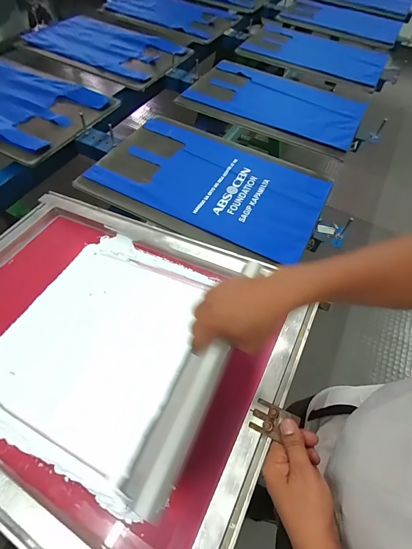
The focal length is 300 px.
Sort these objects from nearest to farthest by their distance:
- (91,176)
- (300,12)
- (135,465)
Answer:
(135,465) → (91,176) → (300,12)

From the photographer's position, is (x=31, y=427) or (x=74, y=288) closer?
(x=31, y=427)

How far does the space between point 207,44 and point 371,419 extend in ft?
4.989

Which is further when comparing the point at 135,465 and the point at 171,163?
the point at 171,163

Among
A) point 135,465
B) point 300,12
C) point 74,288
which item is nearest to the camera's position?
point 135,465

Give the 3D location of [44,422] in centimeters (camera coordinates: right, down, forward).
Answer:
(-22.8, 20.9, 41.8)

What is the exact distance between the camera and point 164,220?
0.709m

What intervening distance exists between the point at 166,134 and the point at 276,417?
831 mm

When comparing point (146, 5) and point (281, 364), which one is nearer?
point (281, 364)

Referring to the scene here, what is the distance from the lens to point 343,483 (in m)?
0.339

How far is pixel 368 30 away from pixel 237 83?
133.1cm

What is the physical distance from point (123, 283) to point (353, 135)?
0.916 meters

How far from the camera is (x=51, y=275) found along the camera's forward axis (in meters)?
0.574

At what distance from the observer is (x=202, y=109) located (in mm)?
981

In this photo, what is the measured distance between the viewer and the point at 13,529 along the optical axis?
0.330 m

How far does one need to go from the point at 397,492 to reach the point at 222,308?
8.69 inches

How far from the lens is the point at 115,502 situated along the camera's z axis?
0.352 meters

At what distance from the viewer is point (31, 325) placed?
1.693 feet

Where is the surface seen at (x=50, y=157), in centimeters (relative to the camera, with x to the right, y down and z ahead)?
(-43.6, -32.8, 82.8)

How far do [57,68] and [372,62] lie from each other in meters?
1.310

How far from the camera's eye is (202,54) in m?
1.347

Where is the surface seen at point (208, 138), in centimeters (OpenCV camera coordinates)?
(0.6, -41.2, 89.5)

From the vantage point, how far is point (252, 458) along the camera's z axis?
355 mm
